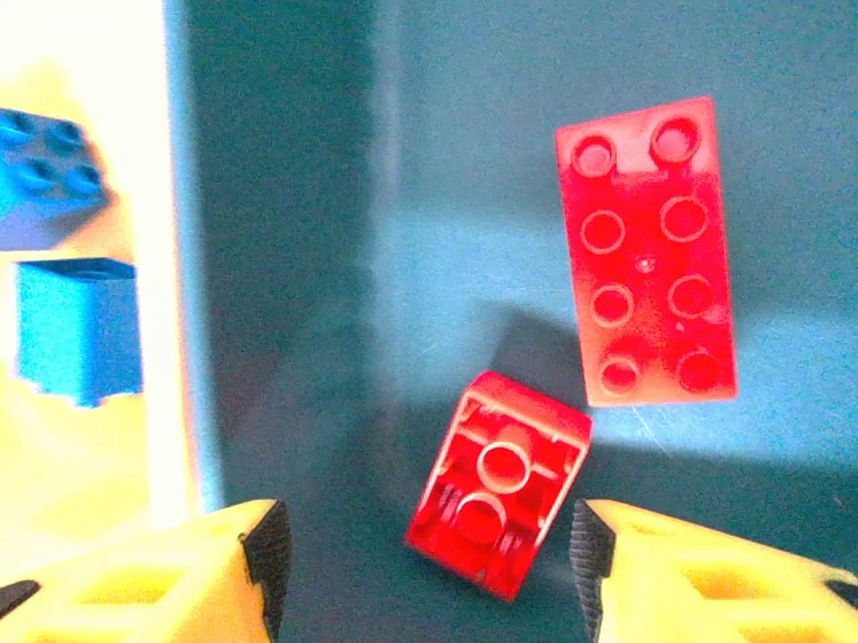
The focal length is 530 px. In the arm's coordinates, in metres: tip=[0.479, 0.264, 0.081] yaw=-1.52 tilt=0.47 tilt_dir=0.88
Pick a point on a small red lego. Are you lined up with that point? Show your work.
Small red lego: at (499, 482)
Spot straight below the gripper: (487, 449)
Gap right in the picture ≈ 0.003 m
Gap up in the picture ≈ -0.008 m
Picture right, in the arm's axes = (cos(yaw), sin(yaw)) = (cos(-1.52), sin(-1.52)) = (0.051, -0.999)
Picture up, in the arm's axes = (-sin(yaw), cos(yaw)) = (0.999, 0.051)
Move = gap right × picture right + gap up × picture up = 0.003 × (0.051, -0.999) + (-0.008) × (0.999, 0.051) = (-0.008, -0.003) m
New position = tip + move = (0.479, 0.264) + (-0.008, -0.003) = (0.471, 0.261) m
Distance to move = √((-0.008)² + (-0.003)²) = 0.009 m
Lined up (within 0.02 m)? 0.009 < 0.02, so yes
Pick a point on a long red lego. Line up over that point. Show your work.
Long red lego: at (646, 252)
Spot straight below the gripper: (487, 449)
Gap right in the picture ≈ 0.033 m
Gap up in the picture ≈ 0.048 m
Picture right, in the arm's axes = (cos(yaw), sin(yaw)) = (cos(-1.52), sin(-1.52)) = (0.051, -0.999)
Picture up, in the arm's axes = (-sin(yaw), cos(yaw)) = (0.999, 0.051)
Move = gap right × picture right + gap up × picture up = 0.033 × (0.051, -0.999) + 0.048 × (0.999, 0.051) = (0.050, -0.031) m
New position = tip + move = (0.479, 0.264) + (0.050, -0.031) = (0.529, 0.233) m
Distance to move = √(0.050² + (-0.031)²) = 0.059 m
Lined up before moving (within 0.02 m)? 0.059 ≥ 0.02, so no
